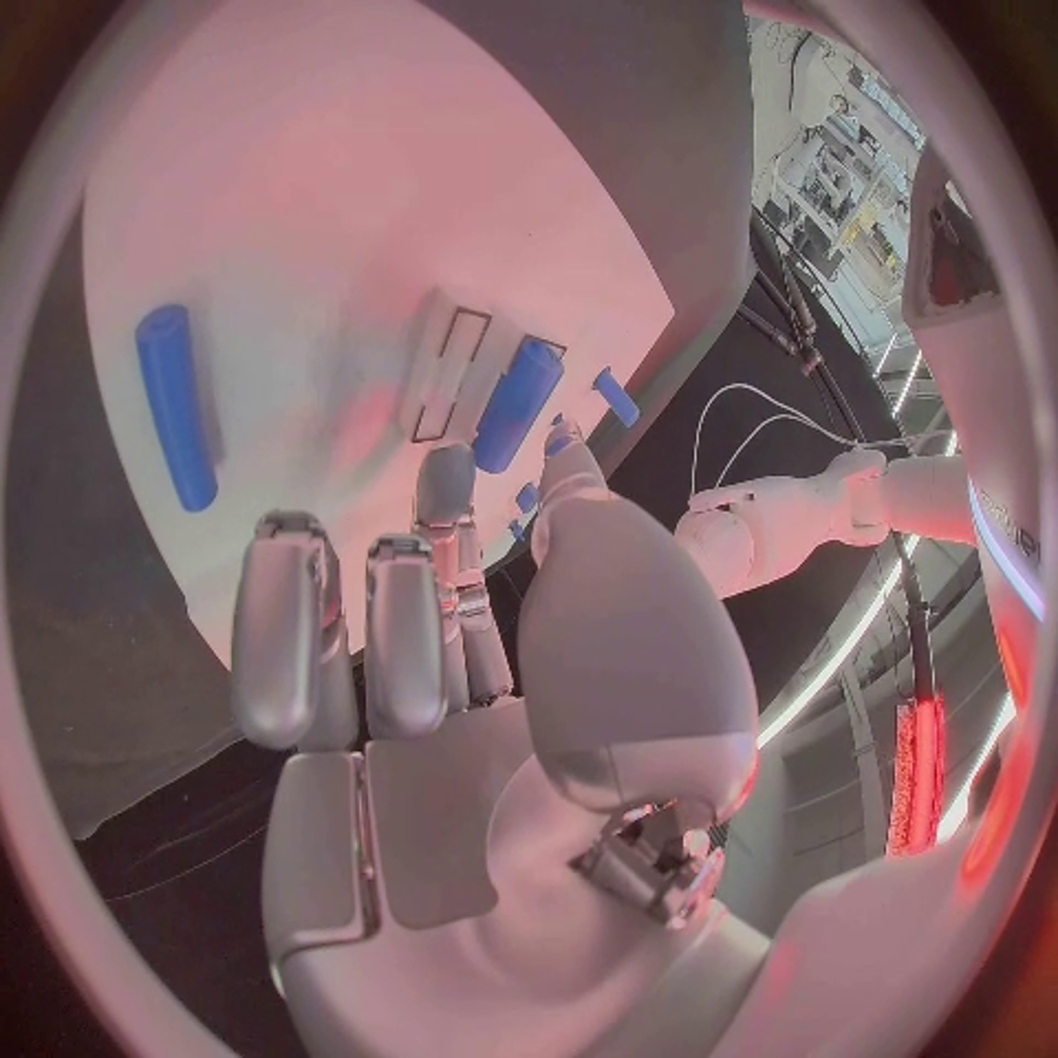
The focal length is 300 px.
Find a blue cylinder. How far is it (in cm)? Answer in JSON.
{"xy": [516, 402], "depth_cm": 13.7}
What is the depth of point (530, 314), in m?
0.134
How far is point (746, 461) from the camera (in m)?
0.560
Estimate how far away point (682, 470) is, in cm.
64.3
